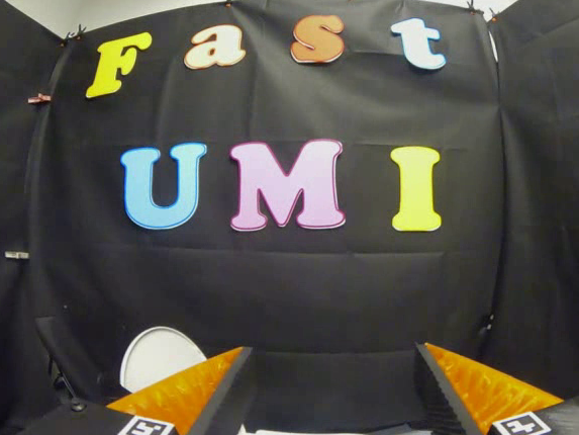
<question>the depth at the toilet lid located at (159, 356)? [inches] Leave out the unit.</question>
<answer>21.2</answer>
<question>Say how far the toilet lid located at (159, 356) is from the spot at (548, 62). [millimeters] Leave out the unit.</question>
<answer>1423</answer>
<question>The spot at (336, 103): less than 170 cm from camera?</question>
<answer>yes</answer>
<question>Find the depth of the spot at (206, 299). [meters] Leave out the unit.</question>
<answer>1.011</answer>
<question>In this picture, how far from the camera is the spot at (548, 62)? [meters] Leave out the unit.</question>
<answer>0.729</answer>
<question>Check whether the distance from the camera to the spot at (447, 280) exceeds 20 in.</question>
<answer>yes</answer>
